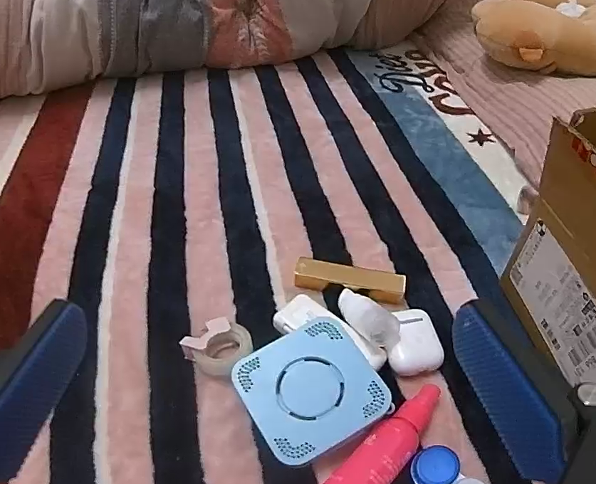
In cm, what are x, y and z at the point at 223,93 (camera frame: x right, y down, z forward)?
(-10.3, -20.3, 57.0)

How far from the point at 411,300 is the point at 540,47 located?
0.388 metres

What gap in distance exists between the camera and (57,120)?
1.623ft

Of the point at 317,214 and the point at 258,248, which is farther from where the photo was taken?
the point at 317,214

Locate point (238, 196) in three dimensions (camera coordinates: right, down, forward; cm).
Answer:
(-5.7, -4.4, 42.1)

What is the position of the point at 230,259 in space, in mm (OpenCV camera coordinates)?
(-57, 15, 366)

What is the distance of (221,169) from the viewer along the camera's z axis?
45.1 cm

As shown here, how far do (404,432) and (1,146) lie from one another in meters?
0.531

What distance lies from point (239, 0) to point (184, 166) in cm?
27.2

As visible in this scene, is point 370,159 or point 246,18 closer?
point 370,159

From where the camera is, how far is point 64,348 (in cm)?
9.4

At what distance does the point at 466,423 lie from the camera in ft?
0.901

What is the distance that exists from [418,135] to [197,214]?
292 millimetres

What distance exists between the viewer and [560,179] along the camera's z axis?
251mm

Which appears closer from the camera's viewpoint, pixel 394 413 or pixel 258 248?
pixel 394 413

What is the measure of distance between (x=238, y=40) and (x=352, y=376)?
49.7 cm

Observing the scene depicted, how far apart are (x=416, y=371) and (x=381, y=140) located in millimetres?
300

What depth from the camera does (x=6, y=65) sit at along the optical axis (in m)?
0.449

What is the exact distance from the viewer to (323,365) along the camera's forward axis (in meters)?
0.268

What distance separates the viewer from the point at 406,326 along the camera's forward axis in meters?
0.311

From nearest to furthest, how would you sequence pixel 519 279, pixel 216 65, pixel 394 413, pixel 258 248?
pixel 394 413 < pixel 519 279 < pixel 258 248 < pixel 216 65

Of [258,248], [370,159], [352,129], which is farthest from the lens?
[352,129]

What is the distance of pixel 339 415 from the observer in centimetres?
24.9
